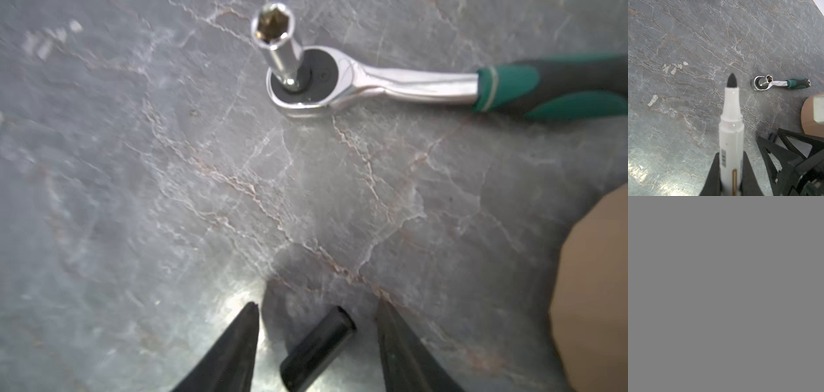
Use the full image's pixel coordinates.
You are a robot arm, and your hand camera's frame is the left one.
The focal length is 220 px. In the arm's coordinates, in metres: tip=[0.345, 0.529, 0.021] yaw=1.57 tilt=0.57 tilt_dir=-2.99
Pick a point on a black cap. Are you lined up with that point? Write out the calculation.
Black cap: pixel (317, 350)
Where the gripper would land: (316, 307)
Gap right in the image ≈ 0.001 m
Gap up in the image ≈ -0.014 m
Image right, in the arm's axes = (cos(yaw), sin(yaw)) = (cos(1.57), sin(1.57)) = (0.001, 1.000)
Image up, in the arm's axes = (-sin(yaw), cos(yaw)) = (-1.000, 0.001)
Move = gap right × image right + gap up × image up = 0.001 × (0.001, 1.000) + (-0.014) × (-1.000, 0.001) = (0.014, 0.001) m
New position = tip + move = (0.345, 0.529) + (0.014, 0.001) = (0.359, 0.530) m
Length of the move = √(0.014² + 0.001²) = 0.014 m
Lined up (within 0.02 m)? 0.014 < 0.02, so yes
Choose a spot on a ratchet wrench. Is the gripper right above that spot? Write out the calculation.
Ratchet wrench: pixel (339, 81)
Where the gripper would land: (316, 307)
Gap right in the image ≈ 0.012 m
Gap up in the image ≈ 0.091 m
Image right, in the arm's axes = (cos(yaw), sin(yaw)) = (cos(1.57), sin(1.57)) = (0.001, 1.000)
Image up, in the arm's axes = (-sin(yaw), cos(yaw)) = (-1.000, 0.001)
Move = gap right × image right + gap up × image up = 0.012 × (0.001, 1.000) + 0.091 × (-1.000, 0.001) = (-0.091, 0.012) m
New position = tip + move = (0.345, 0.529) + (-0.091, 0.012) = (0.254, 0.541) m
Length of the move = √((-0.091)² + 0.012²) = 0.092 m
Lined up (within 0.02 m)? 0.092 ≥ 0.02, so no
